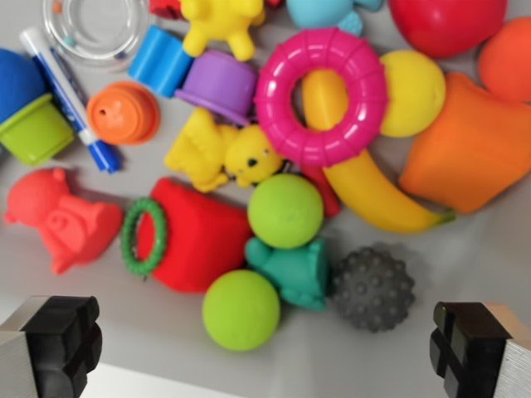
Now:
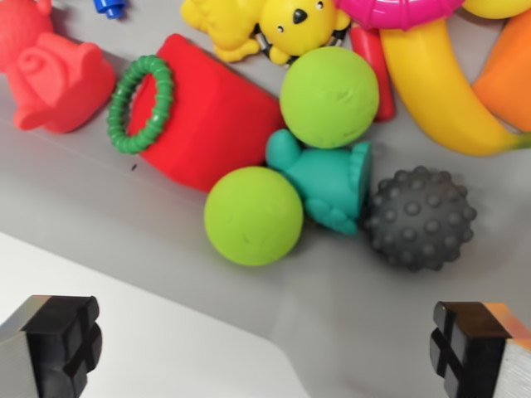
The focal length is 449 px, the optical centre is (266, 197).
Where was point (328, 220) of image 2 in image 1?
[300, 302]
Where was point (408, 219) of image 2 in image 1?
[359, 297]
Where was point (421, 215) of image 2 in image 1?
[369, 293]
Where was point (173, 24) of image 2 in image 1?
[160, 168]
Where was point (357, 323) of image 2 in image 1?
[332, 383]
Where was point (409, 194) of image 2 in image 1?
[357, 276]
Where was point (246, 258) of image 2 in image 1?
[239, 347]
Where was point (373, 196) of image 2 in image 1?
[334, 276]
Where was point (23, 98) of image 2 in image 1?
[56, 250]
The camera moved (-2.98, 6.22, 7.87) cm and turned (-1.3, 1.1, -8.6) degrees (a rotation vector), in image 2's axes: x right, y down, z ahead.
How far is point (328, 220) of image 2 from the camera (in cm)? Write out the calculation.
In image 1: (300, 302)
Lens distortion: small
Without the rotation = (300, 302) rotated by (1.3, -1.1, 8.6) degrees = (276, 294)
Parallax in y = 294 - 220 = 74 px
Pixels from centre = 294 - 197 = 97 px
Depth = (focal length · move down - pixels from centre · move ahead) / parallax = (449 · 6.22 - 97 · 7.87) / 74 = (2792.78 - 763.39) / 74 = 2029.39 / 74 = 27.4 cm
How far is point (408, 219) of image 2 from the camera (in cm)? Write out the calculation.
In image 1: (359, 297)
Lens distortion: small
Without the rotation = (359, 297) rotated by (1.3, -1.1, 8.6) degrees = (335, 298)
Parallax in y = 298 - 219 = 79 px
Pixels from centre = 298 - 197 = 101 px
Depth = (focal length · move down - pixels from centre · move ahead) / parallax = (449 · 6.22 - 101 · 7.87) / 79 = (2792.78 - 794.87) / 79 = 1997.91 / 79 = 25.3 cm
